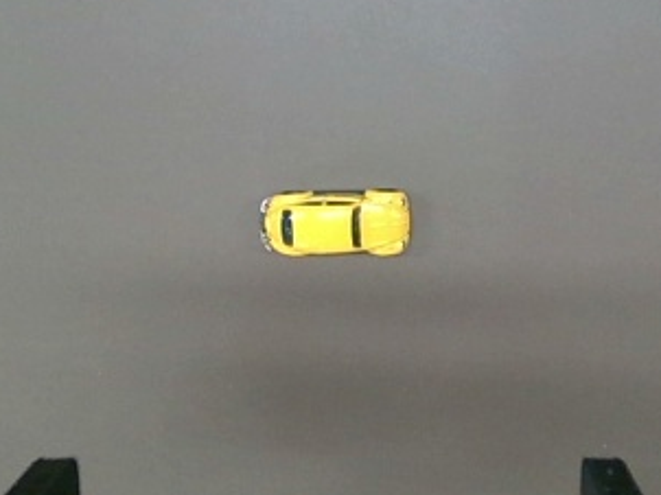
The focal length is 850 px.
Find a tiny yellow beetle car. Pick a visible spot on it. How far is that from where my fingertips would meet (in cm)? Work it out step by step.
Where the fingertips would meet: at (332, 472), depth ≈ 16.4 cm
Tiny yellow beetle car: at (333, 226), depth ≈ 60.2 cm
Forward = object depth - fingertip depth = 60.2 - 16.4 = 43.8 cm
Right of the fingertips ≈ -2.6 cm
Down from the fingertips ≈ -0.9 cm
Total distance = √(forward² + right² + down²) = √(43.8² + (-2.6)² + (-0.9)²) = 43.9 cm
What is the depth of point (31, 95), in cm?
63.4
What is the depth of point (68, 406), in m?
0.661
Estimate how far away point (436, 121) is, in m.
0.624
